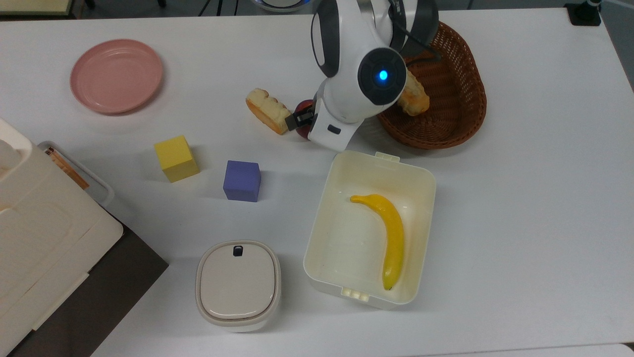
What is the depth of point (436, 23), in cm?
63.3
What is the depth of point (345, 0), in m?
0.593
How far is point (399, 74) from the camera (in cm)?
57.7
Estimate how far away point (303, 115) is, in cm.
79.2
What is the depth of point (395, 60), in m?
0.567
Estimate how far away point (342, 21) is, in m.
0.587
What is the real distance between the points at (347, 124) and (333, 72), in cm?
10.4
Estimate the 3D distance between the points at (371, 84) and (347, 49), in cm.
5.9
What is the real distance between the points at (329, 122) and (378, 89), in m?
0.144
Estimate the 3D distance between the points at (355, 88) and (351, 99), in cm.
2.5
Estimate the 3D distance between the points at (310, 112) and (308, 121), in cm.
3.4
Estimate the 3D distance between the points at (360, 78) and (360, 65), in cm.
1.6
